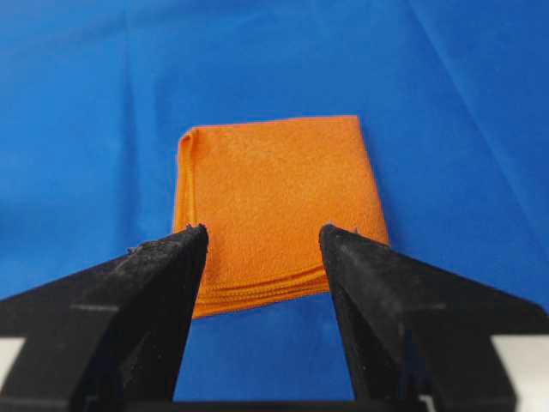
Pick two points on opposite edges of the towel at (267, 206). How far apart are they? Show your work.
Actual span ≈ 15.0 cm
Edges: (173, 228), (375, 183)
Span in the image = √((375 − 173)² + (228 − 183)²) = 207 px
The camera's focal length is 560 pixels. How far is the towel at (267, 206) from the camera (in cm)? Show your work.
Depth = focal length × actual span / span in the image = 560 × 15.0 / 207 = 40.6 cm
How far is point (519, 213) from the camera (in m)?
0.389
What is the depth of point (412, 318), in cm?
8.3
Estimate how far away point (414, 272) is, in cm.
10.5
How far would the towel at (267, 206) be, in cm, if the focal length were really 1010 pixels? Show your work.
Depth = focal length × actual span / span in the image = 1010 × 15.0 / 207 = 73.2 cm
